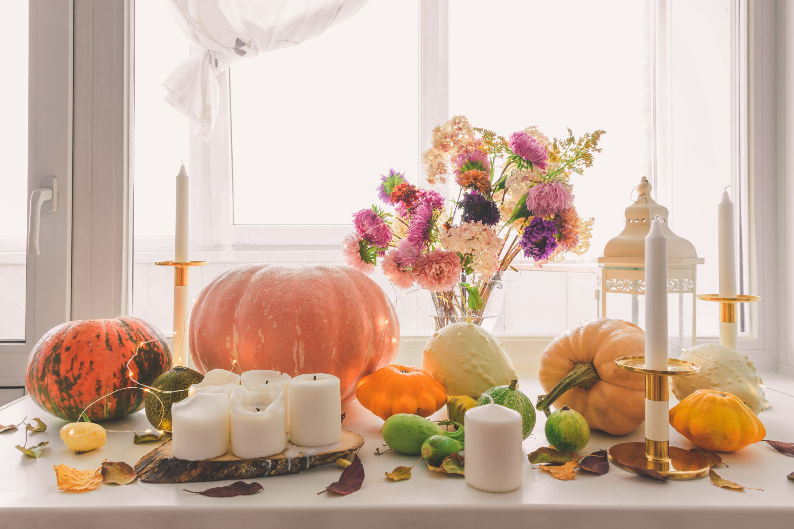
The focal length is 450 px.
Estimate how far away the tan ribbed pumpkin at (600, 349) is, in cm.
75.9
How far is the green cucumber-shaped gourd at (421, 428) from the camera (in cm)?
67.2
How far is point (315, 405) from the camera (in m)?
0.641
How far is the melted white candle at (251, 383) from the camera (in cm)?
69.2
